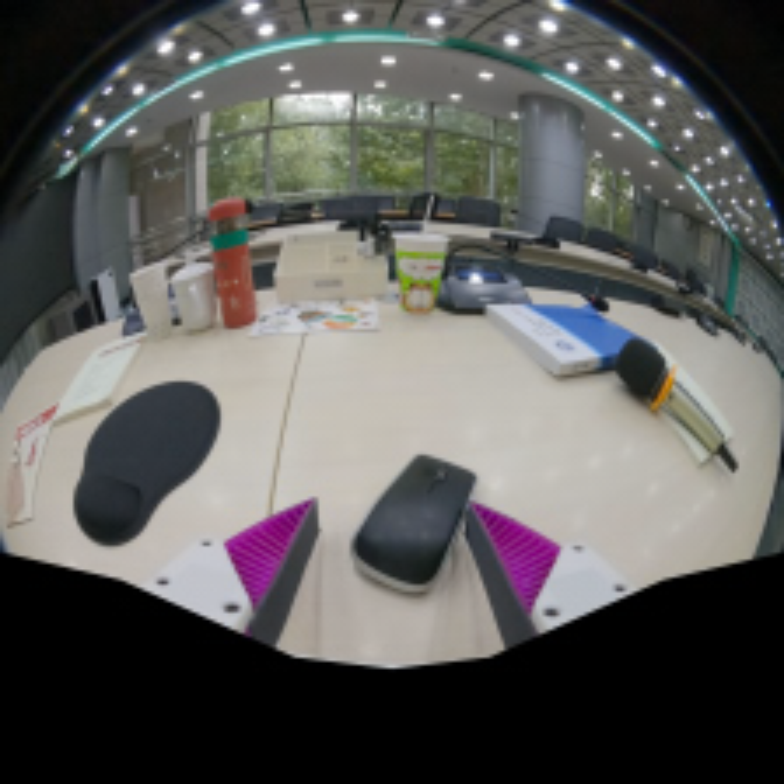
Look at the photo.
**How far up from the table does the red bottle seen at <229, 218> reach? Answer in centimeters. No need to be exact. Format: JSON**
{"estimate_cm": 21}

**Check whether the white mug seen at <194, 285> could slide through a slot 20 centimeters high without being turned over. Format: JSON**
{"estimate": true}

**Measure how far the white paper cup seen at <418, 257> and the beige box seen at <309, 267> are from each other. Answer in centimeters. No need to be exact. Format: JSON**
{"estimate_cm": 25}

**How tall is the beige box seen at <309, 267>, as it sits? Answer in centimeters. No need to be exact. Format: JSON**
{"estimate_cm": 10}

